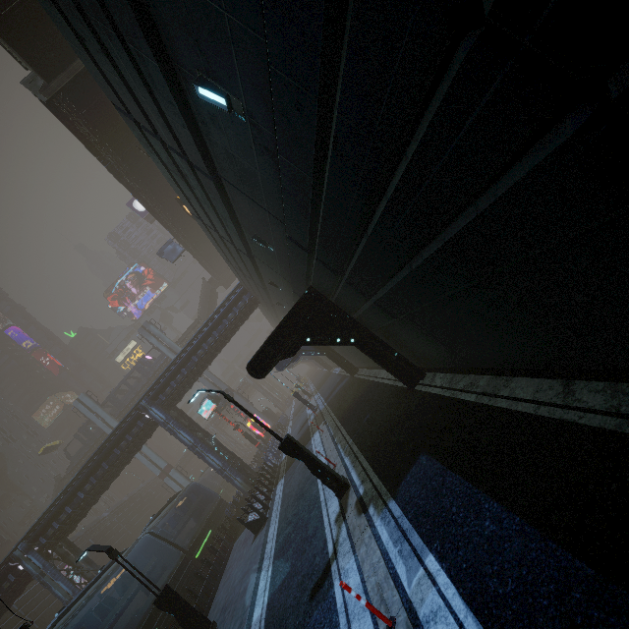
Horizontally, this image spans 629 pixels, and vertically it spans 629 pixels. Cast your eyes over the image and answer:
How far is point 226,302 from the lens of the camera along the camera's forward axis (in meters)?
27.4

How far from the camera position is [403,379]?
1066 cm

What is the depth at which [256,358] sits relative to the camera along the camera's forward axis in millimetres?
10352

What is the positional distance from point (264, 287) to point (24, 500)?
8632cm

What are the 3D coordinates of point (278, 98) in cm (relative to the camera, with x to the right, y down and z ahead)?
(-44, -266, 387)

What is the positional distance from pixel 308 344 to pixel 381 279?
192 inches

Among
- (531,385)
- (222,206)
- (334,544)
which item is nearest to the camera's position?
(531,385)

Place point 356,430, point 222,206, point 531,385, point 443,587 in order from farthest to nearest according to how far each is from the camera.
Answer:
point 356,430 → point 222,206 → point 531,385 → point 443,587

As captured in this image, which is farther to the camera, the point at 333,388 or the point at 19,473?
the point at 19,473

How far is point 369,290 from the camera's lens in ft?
24.6

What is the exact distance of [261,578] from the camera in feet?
36.7

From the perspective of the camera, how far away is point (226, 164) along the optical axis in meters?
7.36

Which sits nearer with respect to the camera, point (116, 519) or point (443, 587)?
point (443, 587)

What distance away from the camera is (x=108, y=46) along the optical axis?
18.8 feet

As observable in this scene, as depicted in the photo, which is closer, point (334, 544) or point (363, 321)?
point (334, 544)

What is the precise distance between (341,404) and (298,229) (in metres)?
14.7

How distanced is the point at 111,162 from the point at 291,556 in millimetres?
27158

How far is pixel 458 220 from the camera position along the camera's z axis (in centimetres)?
371

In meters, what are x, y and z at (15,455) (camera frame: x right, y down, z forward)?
(-63.34, 29.85, 66.56)

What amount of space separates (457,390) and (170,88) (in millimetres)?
8883

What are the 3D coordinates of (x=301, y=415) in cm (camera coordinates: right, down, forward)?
(-150, 1135, 3544)

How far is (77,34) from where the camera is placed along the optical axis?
6.33 meters

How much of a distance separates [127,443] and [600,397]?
30.0 m
